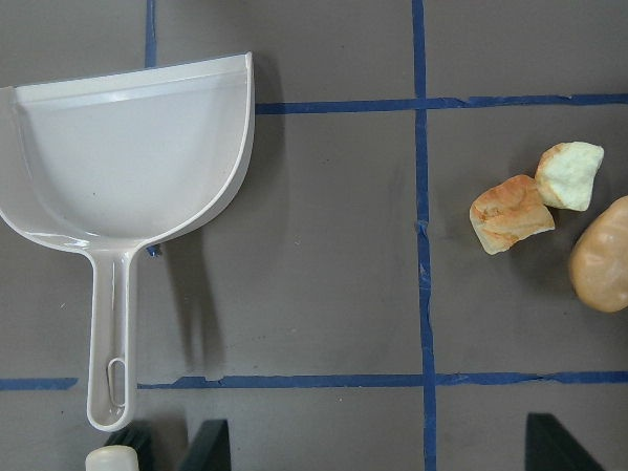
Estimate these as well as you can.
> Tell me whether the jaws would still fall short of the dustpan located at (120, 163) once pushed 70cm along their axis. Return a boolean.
False
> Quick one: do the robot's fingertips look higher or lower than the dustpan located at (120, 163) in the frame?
Lower
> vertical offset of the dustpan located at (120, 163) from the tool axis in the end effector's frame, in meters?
Up by 0.109m
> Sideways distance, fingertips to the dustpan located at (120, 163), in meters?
Left by 0.205m
